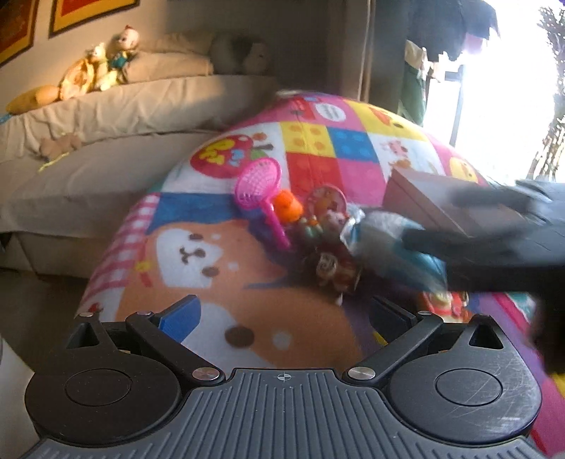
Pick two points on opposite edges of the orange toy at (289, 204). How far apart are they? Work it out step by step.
True size ≈ 3.2 cm
Opposite edges: (276, 215), (297, 199)
Apparent size = sqrt((297 - 276)^2 + (215 - 199)^2) = 26 px
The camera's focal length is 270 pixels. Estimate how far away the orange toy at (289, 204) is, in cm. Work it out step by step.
Depth = focal length * true size / apparent size = 270 * 3.2 / 26 = 33.2 cm
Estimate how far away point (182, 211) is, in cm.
33.7
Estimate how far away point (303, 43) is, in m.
1.108
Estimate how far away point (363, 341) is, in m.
0.194
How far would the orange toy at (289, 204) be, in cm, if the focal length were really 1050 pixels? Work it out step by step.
Depth = focal length * true size / apparent size = 1050 * 3.2 / 26 = 129.2 cm
